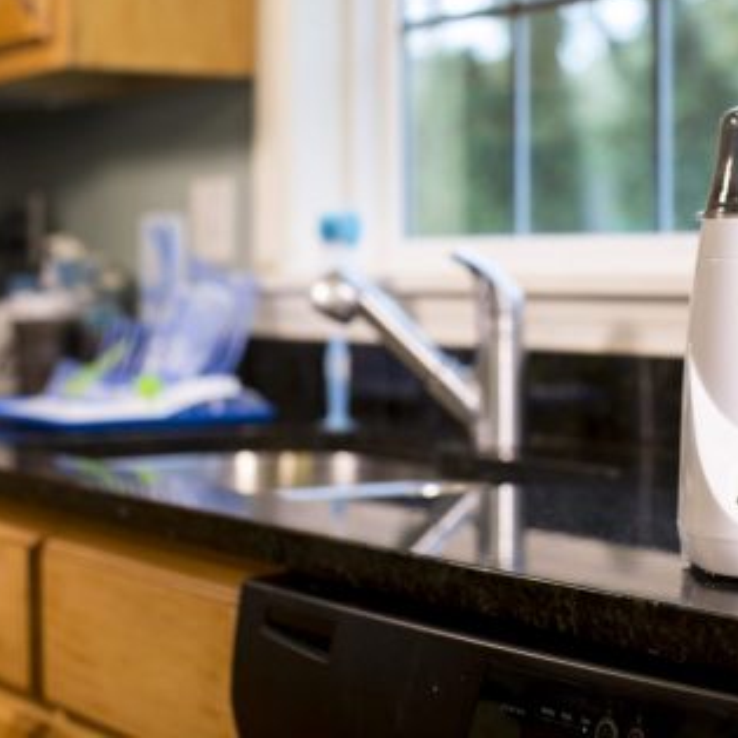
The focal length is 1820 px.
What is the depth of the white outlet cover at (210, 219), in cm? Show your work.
Opposite edges: (215, 173), (215, 263)
True size ≈ 13.4 cm
Apparent size = 263 - 173 = 90 px
Distance from the camera = focal length · true size / apparent size = 1820 · 13.4 / 90 = 271.0 cm
